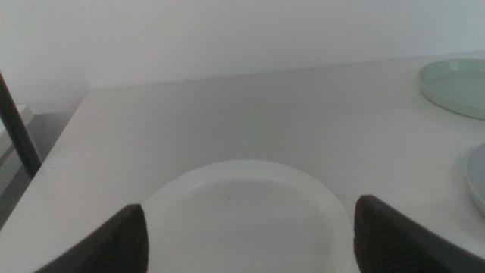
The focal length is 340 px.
The distance from the camera to the dark bar at (14, 125) is 39.9 centimetres.
Compared with the jaws, the dark bar at (14, 125) is off to the left.
